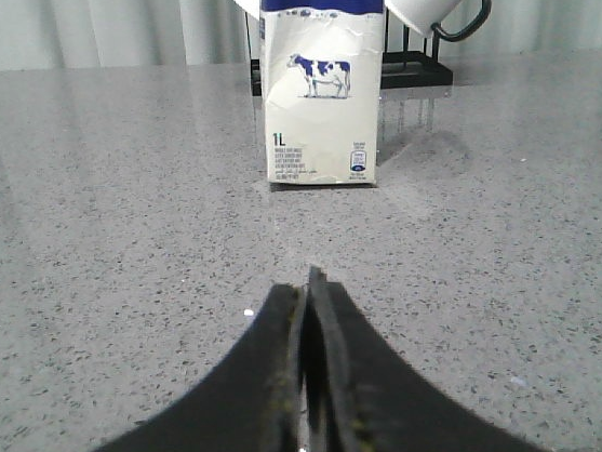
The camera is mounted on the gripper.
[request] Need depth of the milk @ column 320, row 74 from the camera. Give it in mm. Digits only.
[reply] 324
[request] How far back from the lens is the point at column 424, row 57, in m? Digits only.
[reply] 0.659
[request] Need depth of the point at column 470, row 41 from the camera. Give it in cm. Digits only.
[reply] 74.0
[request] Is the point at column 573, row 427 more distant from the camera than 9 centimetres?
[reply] yes
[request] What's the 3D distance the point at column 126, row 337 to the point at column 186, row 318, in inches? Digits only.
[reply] 1.0
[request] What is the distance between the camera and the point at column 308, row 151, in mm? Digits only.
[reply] 348
